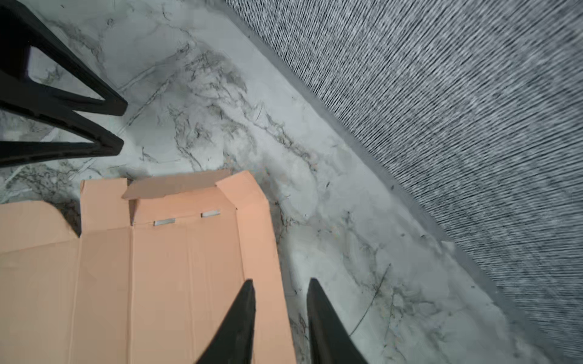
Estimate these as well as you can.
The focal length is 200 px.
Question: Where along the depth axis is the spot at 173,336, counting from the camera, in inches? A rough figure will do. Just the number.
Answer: 7

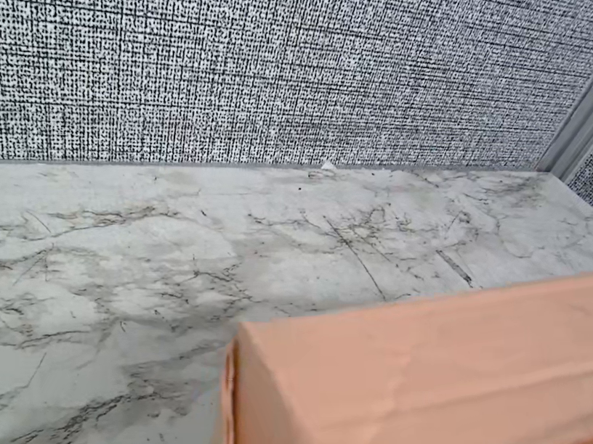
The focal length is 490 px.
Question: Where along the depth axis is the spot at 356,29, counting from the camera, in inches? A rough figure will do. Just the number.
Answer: 20

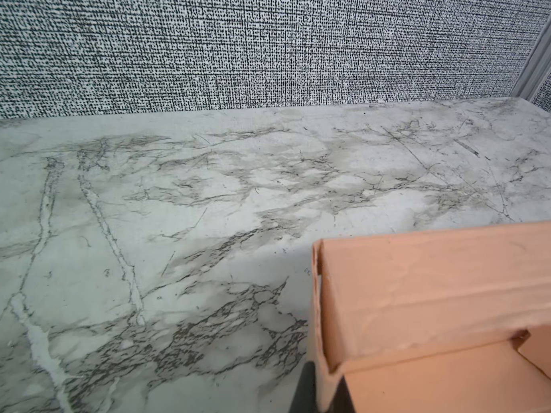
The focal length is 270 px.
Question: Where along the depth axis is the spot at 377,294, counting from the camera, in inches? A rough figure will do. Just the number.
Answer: 3

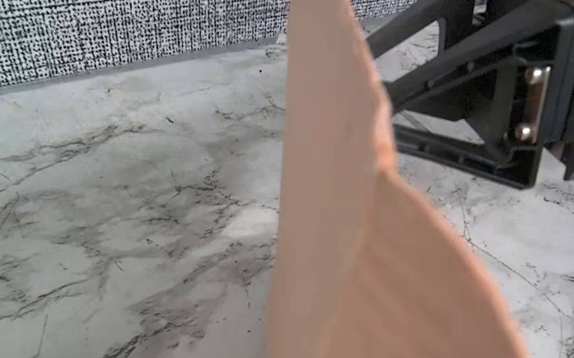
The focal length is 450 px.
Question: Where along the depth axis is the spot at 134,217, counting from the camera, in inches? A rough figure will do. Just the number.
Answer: 12

